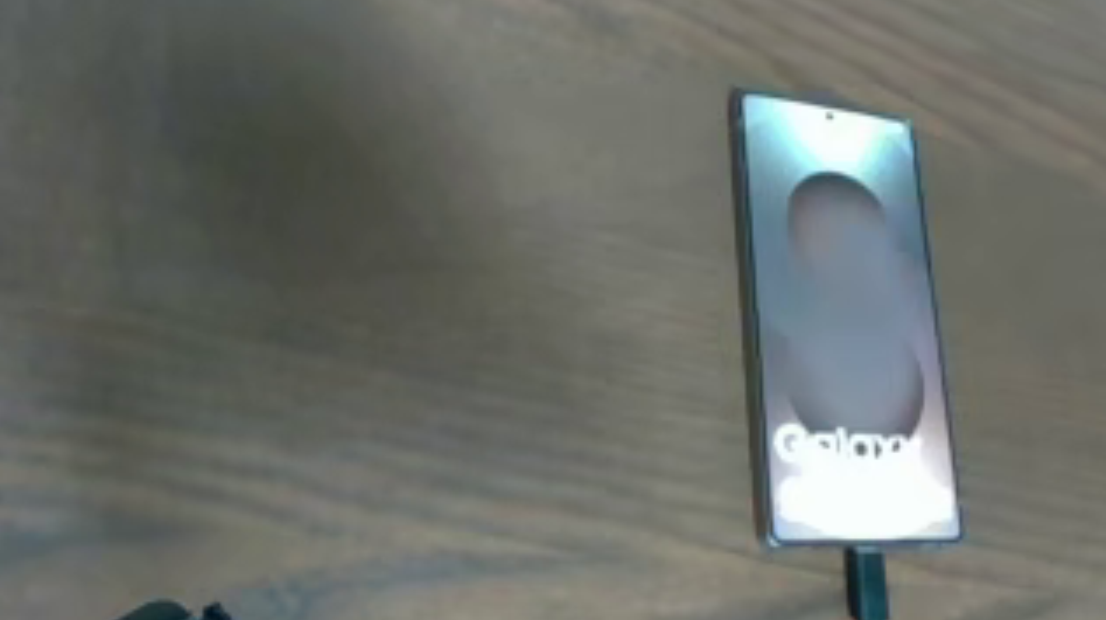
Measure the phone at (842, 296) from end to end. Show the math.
Actual size ≈ 15.9 cm
Edge pixels: (828, 106), (861, 543)
Apparent size = √((861 − 828)² + (543 − 106)²) = 438 px
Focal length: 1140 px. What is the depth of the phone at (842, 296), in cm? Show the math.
Distance from the camera = focal length × actual size / apparent size = 1140 × 15.9 / 438 = 41.4 cm
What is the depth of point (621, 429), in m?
0.351
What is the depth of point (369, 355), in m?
0.320
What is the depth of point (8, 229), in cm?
28.6
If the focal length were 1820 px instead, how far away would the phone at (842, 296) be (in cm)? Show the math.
Distance from the camera = focal length × actual size / apparent size = 1820 × 15.9 / 438 = 66.1 cm
